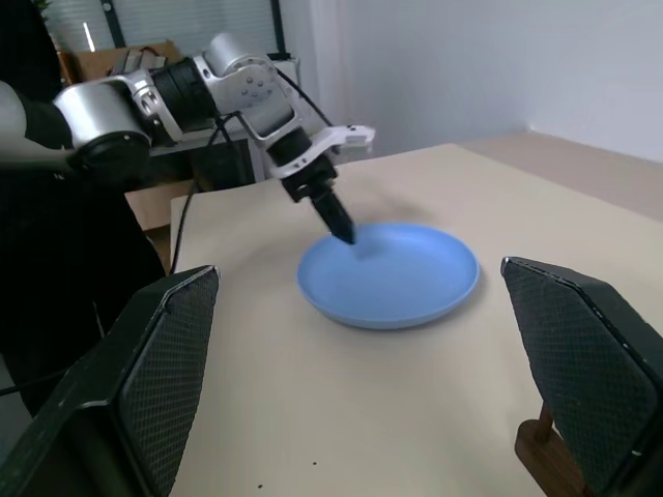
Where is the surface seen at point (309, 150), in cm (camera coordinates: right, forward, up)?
(-1.6, 41.6, 9.9)

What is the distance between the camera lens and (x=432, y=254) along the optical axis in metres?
0.444

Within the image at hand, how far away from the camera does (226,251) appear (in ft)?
1.697

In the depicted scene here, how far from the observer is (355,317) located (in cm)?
34.2

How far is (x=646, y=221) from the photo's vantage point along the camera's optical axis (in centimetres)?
47.4

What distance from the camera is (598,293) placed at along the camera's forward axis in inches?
2.84

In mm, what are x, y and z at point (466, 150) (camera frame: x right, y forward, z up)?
(279, 797, 190)

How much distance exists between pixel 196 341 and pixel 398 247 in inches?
15.64

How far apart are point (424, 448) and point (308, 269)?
221mm

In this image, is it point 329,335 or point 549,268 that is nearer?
point 549,268

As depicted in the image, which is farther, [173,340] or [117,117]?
[117,117]

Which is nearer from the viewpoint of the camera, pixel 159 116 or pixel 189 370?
pixel 189 370

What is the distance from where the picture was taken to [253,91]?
0.376 m

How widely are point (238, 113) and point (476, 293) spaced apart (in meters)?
0.284

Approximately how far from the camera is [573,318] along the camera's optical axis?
7.4 centimetres

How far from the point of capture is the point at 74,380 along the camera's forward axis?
58 millimetres

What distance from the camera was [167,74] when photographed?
36.0 cm

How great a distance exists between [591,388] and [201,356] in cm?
7.3

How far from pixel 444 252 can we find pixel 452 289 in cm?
6.5

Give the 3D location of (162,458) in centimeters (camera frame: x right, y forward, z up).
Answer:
(-2.7, 6.6, -3.4)

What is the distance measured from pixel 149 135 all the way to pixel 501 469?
372mm
